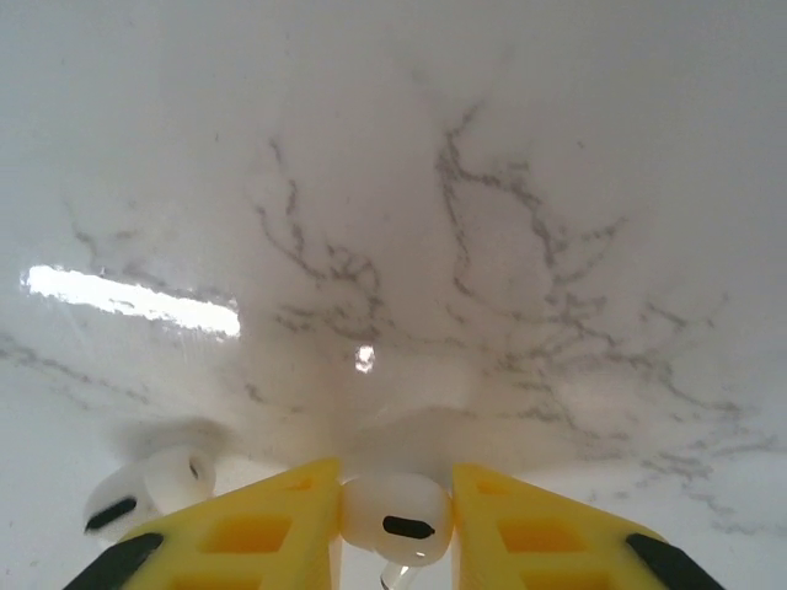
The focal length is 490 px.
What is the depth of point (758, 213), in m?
0.071
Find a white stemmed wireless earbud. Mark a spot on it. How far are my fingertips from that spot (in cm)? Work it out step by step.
Where the fingertips would meet: pixel (395, 483), depth ≈ 9.3 cm
White stemmed wireless earbud: pixel (397, 515), depth ≈ 8.2 cm
Forward = object depth - fingertip depth = 8.2 - 9.3 = -1.1 cm
Right of the fingertips ≈ 0.0 cm
Down from the fingertips ≈ 0.2 cm
Distance = sqrt(forward^2 + right^2 + down^2) = sqrt((-1.1)^2 + 0.0^2 + 0.2^2) = 1.1 cm
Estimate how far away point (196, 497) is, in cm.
9.0
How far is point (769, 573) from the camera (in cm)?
11.4
